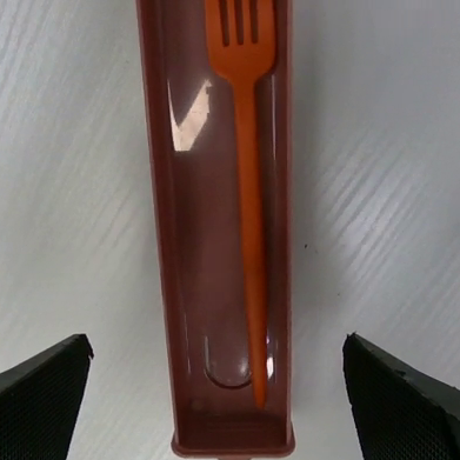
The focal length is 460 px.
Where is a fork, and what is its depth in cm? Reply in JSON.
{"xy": [248, 167], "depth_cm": 15.9}
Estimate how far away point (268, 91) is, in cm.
15.5
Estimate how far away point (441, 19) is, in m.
0.15
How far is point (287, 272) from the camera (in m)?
0.17
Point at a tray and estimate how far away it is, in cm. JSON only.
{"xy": [184, 251], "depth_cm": 17.9}
